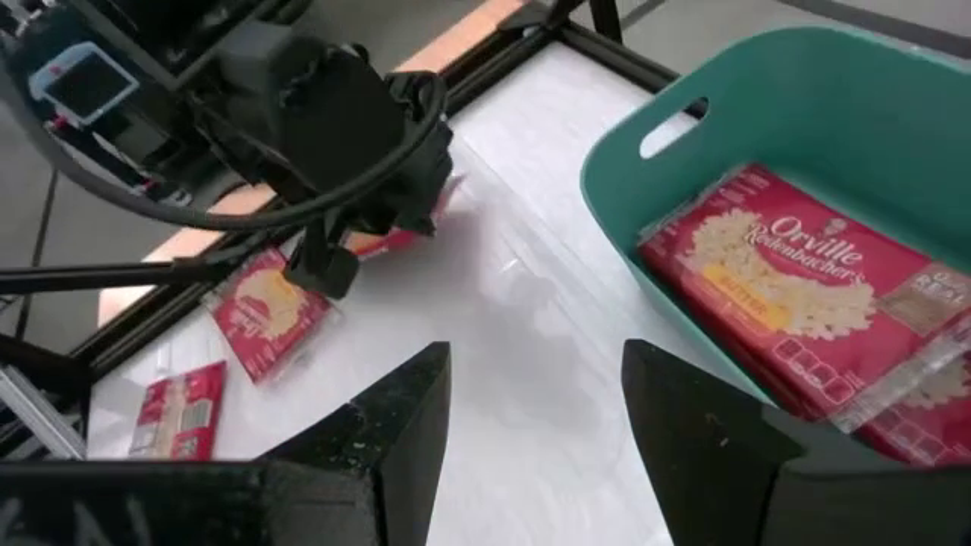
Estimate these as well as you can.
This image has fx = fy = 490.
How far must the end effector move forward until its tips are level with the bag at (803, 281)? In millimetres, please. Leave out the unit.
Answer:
181
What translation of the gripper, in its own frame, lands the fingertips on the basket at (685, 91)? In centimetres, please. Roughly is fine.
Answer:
right: 12, then up: 6, then forward: 25
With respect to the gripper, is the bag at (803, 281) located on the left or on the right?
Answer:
right
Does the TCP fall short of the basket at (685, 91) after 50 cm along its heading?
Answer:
No
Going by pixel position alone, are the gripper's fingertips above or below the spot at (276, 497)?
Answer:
Above
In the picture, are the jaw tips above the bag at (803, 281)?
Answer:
No
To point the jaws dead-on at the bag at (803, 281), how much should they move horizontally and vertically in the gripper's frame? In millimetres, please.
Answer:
right: 181, then down: 51
